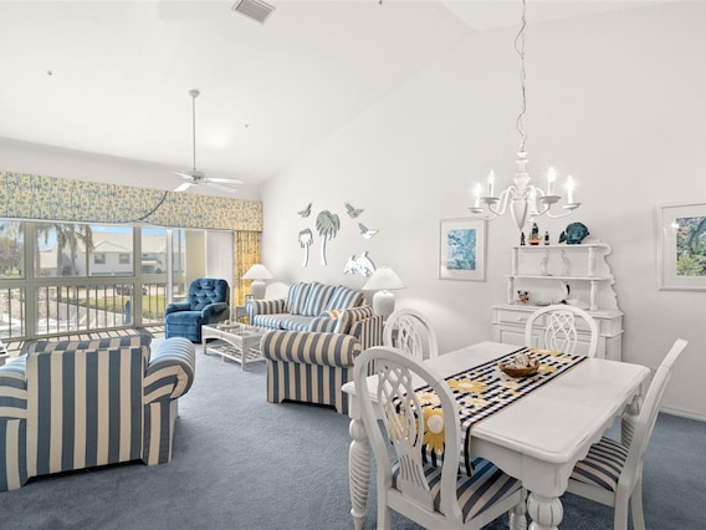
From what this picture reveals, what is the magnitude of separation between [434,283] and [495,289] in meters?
0.79

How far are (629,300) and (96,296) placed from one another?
7.45m

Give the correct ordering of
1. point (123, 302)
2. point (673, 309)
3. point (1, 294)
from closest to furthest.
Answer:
point (673, 309), point (1, 294), point (123, 302)

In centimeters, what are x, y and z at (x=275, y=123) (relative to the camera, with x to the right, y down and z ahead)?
(-104, -190, 561)

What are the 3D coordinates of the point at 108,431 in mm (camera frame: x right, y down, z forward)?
(-1429, 973, 2475)

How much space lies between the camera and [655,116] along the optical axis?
134 inches

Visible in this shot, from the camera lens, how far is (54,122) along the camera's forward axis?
4807mm

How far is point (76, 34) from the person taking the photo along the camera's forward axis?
11.5ft

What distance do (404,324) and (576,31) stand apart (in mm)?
3295

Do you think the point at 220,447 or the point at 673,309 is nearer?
the point at 220,447

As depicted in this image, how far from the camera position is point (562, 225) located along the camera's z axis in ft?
13.0

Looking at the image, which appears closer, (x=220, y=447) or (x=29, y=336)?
(x=220, y=447)

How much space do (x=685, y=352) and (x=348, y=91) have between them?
4.39 metres

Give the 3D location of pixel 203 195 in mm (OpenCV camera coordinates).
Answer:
(-2448, -1131, 6876)

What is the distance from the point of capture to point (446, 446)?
53.3 inches

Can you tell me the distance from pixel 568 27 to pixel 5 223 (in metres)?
7.39

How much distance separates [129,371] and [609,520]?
2665mm

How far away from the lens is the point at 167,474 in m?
2.48

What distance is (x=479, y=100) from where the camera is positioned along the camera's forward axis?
4.51 meters

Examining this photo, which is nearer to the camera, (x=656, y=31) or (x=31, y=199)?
(x=656, y=31)

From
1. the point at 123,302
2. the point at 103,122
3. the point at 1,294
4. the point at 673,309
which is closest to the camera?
the point at 673,309

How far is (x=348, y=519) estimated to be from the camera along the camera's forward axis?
203cm

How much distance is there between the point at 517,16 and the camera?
397 cm
